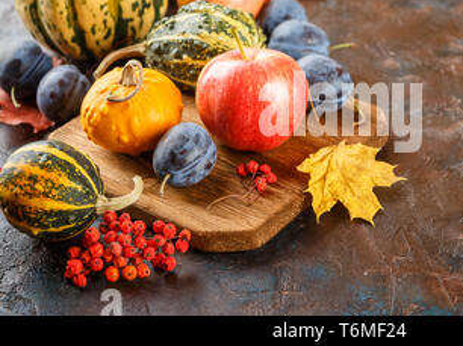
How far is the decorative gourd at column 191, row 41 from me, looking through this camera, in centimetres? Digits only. 78.0
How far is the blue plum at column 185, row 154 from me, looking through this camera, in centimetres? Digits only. 70.3
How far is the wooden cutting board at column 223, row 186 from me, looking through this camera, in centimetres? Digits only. 72.3
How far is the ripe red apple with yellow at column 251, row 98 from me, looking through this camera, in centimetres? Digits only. 72.1
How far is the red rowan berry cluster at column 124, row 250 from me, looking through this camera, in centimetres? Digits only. 67.6
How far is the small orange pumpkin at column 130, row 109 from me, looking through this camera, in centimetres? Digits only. 71.8
